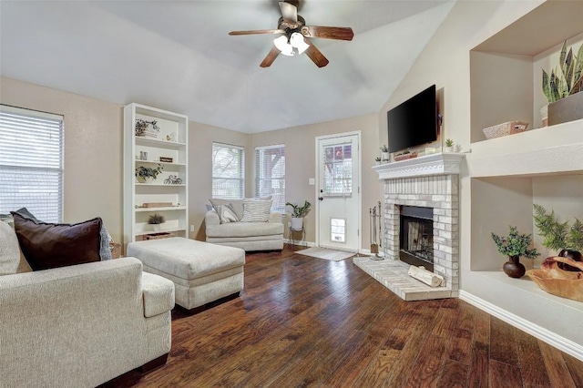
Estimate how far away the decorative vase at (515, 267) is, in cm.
236.1
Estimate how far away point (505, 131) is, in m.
2.279
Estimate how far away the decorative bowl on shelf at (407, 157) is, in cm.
328.9
